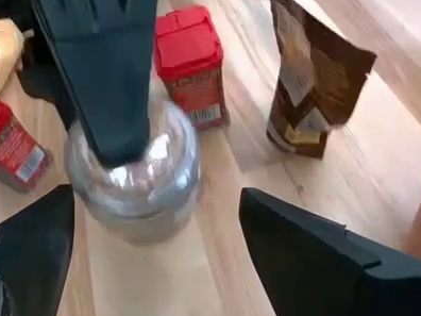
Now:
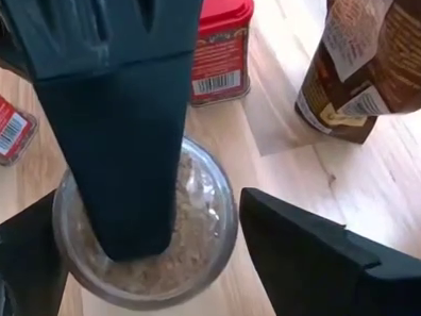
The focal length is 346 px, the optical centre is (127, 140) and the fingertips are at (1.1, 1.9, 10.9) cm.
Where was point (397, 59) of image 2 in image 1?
[324, 85]
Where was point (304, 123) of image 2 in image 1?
[275, 146]
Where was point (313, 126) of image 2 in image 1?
[281, 147]
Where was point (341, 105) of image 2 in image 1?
[297, 124]
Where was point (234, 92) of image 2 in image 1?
[216, 122]
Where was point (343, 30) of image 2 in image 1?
[291, 67]
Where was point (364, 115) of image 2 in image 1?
[316, 133]
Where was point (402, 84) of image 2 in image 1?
[332, 103]
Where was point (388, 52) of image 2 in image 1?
[318, 80]
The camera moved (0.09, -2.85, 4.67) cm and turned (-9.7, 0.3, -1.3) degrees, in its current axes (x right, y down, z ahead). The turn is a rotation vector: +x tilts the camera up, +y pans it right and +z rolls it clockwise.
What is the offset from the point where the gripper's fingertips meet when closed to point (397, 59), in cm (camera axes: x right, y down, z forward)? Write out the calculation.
Same point in image 1: (324, 85)
Lens distortion: small
Without the rotation = (324, 85) rotated by (9.7, -0.3, 1.3) degrees = (332, 28)
Shift in x = 332 - 397 = -65 px
Pixels from centre = 332 - 127 = 205 px
Depth = (focal length · move right - pixels from centre · move ahead) / shift = (346 · 0.09 - 205 · 4.67) / (-65) = (31.14 - 957.35) / (-65) = -926.21 / (-65) = 14.2 cm
Right of the camera = (x - centre x) · depth / focal length = (397 - 127) · 14.2 / 346 = 11.1 cm
Down from the camera = (y - centre y) · depth / focal length = (59 - 140) · 14.2 / 346 = -3.3 cm
Offset = (right, down, depth) - fingertips = (11.1, -3.3, 14.2) - (1.1, 1.9, 10.9) = (10.0, -5.2, 3.3) cm
Would the fingertips close on that exact spot? no
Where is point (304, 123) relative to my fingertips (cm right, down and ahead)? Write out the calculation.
Same point in image 1: (275, 146)
Lens distortion: small
Without the rotation = (275, 146) rotated by (9.7, -0.3, 1.3) degrees = (275, 90)
Shift in y = 90 - 123 = -33 px
Pixels from centre = 90 - 140 = -50 px
Depth = (focal length · move down - pixels from centre · move ahead) / shift = (346 · (-2.85) - (-50) · 4.67) / (-33) = (-986.1 - (-233.5)) / (-33) = -752.6 / (-33) = 22.8 cm
Right of the camera = (x - centre x) · depth / focal length = (304 - 127) · 22.8 / 346 = 11.7 cm
Down from the camera = (y - centre y) · depth / focal length = (123 - 140) · 22.8 / 346 = -1.1 cm
Offset = (right, down, depth) - fingertips = (11.7, -1.1, 22.8) - (1.1, 1.9, 10.9) = (10.6, -3.0, 11.9) cm
Would the fingertips close on that exact spot? no
